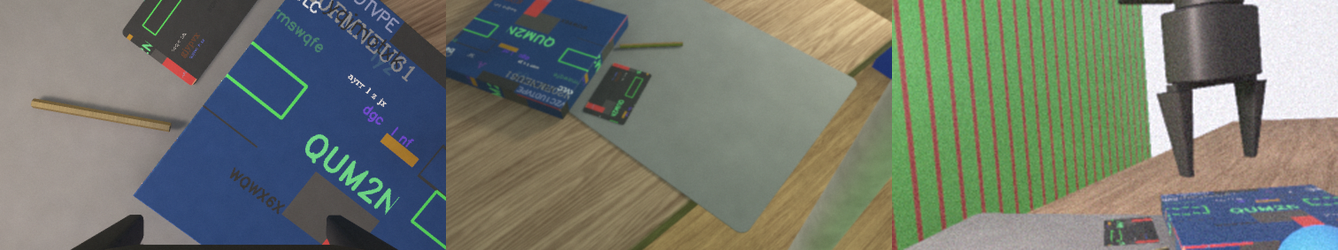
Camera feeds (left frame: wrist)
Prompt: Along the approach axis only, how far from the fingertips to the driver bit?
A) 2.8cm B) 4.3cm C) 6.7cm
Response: C)

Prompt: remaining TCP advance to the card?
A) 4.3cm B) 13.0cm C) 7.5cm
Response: C)

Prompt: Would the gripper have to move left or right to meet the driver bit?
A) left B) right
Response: A)

